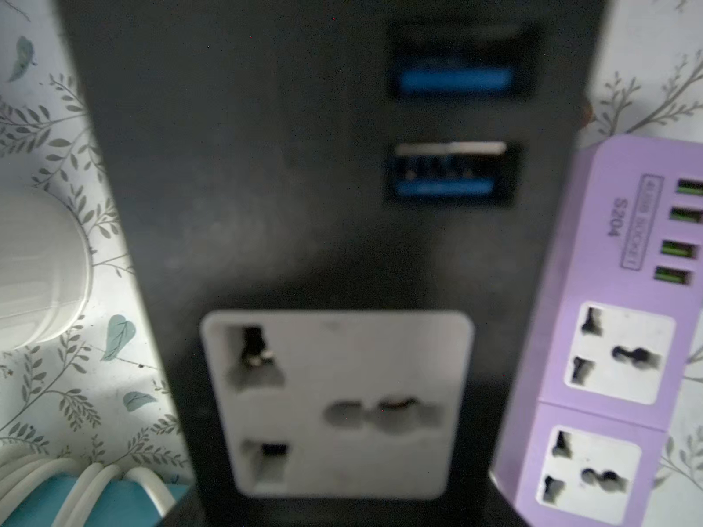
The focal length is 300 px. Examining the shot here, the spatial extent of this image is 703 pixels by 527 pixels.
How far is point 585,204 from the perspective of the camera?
113 millimetres

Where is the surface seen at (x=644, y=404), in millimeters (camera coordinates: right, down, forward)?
(112, 50, 115)

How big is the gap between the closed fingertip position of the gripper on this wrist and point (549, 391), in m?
0.08

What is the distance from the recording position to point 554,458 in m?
0.12

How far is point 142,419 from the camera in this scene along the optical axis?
0.18m

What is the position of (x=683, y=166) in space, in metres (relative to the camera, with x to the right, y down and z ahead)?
(0.118, -0.032, 0.106)

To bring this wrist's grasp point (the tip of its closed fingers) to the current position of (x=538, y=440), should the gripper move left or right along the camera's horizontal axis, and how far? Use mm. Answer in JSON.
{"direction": "right", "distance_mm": 77}

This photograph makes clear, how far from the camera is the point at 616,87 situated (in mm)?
133

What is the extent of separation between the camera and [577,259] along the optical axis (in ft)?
0.38

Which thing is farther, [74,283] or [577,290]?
[74,283]

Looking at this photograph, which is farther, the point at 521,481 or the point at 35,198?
the point at 35,198

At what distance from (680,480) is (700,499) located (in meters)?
0.01

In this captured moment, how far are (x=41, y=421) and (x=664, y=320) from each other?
1.103 ft

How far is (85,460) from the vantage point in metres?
0.19

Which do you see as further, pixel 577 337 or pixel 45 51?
pixel 45 51

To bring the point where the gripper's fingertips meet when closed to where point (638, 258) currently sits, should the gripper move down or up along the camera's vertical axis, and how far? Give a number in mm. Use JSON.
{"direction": "up", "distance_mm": 51}

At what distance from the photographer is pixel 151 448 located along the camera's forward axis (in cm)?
18.2

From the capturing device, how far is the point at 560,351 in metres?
0.12

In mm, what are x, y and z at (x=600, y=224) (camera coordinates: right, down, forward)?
(94, -14, 112)

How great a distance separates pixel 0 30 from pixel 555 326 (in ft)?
1.08

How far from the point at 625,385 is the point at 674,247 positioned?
0.05 meters

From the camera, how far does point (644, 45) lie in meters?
0.13

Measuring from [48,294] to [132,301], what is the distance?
1.41 inches

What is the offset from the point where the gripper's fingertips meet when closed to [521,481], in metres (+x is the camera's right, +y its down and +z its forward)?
(0.072, 0.036, 0.030)

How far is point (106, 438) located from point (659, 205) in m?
0.30
